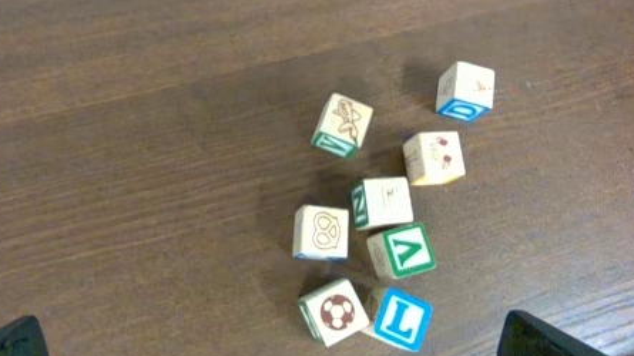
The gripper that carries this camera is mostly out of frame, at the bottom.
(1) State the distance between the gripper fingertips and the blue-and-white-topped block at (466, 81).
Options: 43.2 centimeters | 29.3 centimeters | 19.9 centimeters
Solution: 29.3 centimeters
